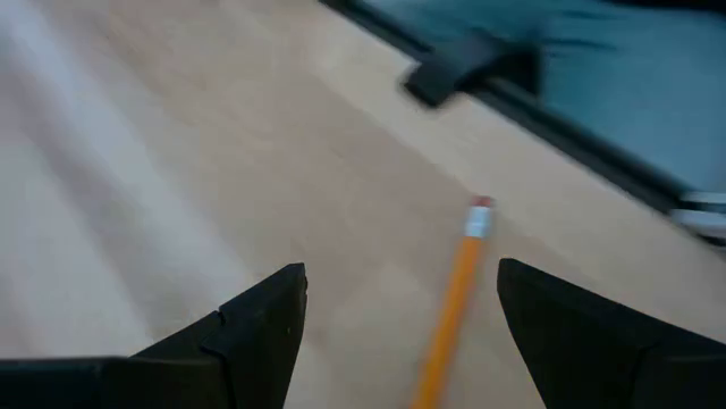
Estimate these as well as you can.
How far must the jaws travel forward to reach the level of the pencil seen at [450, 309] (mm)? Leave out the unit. 23
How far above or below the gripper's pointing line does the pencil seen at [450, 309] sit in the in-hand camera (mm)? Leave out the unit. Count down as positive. +29
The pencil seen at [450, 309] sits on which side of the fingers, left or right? right
